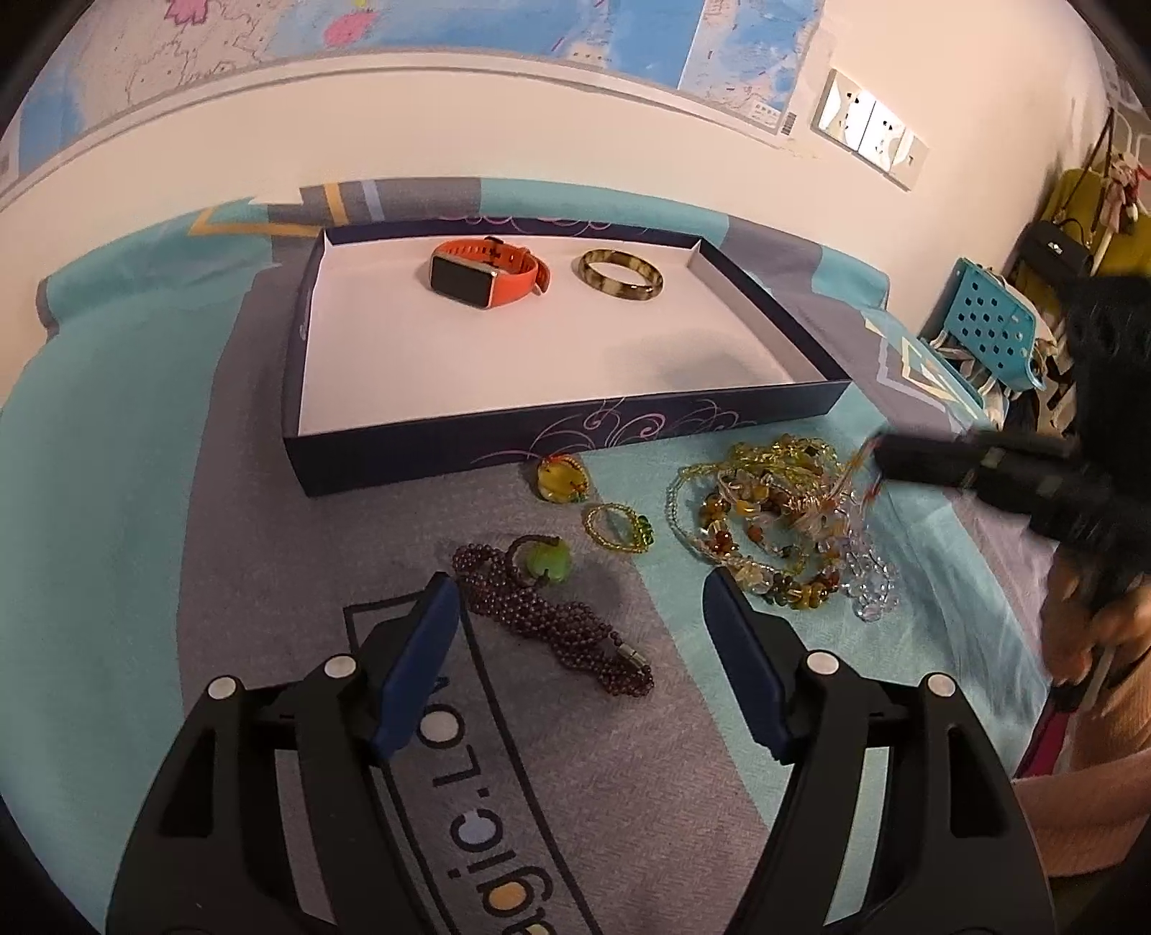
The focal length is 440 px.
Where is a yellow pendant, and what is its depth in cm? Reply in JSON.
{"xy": [562, 480], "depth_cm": 16.5}
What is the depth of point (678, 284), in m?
0.319
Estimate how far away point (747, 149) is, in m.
0.343
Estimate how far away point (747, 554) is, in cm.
17.0
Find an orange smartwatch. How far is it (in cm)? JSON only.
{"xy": [489, 273], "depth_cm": 21.7}
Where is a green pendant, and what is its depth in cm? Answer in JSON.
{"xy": [548, 562], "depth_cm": 14.5}
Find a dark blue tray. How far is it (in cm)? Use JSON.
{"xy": [431, 452], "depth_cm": 15.0}
